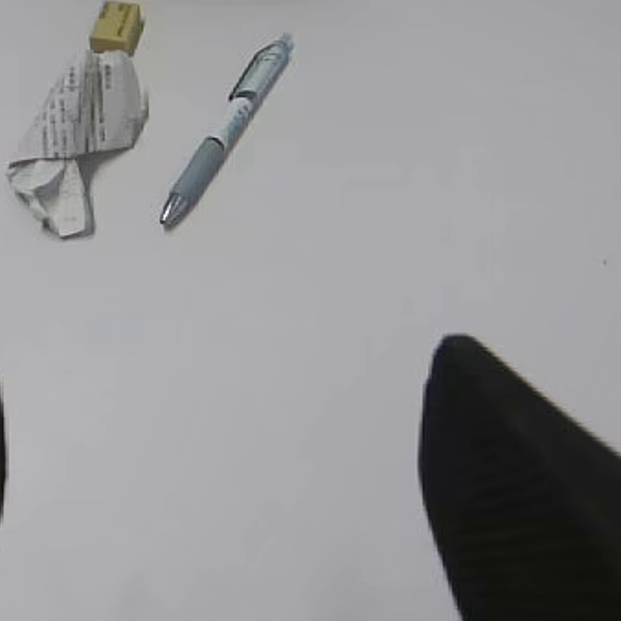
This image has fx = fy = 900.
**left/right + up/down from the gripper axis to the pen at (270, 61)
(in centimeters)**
The alignment correction needed for the pen at (270, 61) in the tool frame is 3.4 centimeters to the right and 4.7 centimeters down.

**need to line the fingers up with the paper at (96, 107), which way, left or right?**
Going by the photo, left.

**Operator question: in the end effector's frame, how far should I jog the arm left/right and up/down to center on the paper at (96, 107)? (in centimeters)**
Move 5.3 centimeters to the left and 5.5 centimeters down.

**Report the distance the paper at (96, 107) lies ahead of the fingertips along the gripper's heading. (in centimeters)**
About 31.5 centimeters along the axis.

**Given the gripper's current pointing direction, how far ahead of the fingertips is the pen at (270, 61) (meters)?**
Looks like 0.368 meters.

